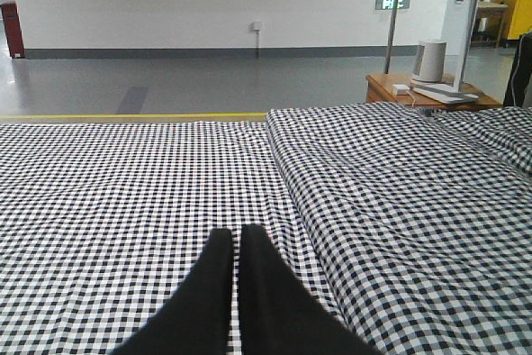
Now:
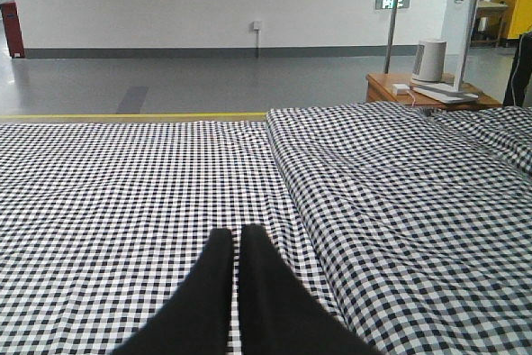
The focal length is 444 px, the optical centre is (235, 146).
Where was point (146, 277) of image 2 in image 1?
[146, 277]
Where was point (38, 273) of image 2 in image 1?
[38, 273]
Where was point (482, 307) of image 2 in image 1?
[482, 307]
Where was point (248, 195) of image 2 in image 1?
[249, 196]
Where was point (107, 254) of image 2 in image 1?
[107, 254]
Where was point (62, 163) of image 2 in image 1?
[62, 163]
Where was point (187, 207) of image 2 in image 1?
[187, 207]
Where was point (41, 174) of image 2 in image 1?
[42, 174]
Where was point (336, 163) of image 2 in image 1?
[336, 163]
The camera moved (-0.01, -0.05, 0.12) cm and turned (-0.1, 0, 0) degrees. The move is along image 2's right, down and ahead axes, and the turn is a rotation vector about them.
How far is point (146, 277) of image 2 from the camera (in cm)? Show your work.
In image 1: (146, 277)
Lens distortion: small
Corrected for the turn = (146, 277) rotated by (0.1, 0, 0) degrees = (146, 276)
Disparity in y = 276 − 277 = -1 px, too small to triangulate
Estimated depth ≈ 79.6 cm
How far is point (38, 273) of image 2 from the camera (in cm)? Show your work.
In image 1: (38, 273)
Lens distortion: small
Corrected for the turn = (38, 273) rotated by (0.1, 0, 0) degrees = (38, 272)
Disparity in y = 272 − 273 = -1 px, too small to triangulate
Estimated depth ≈ 79.9 cm
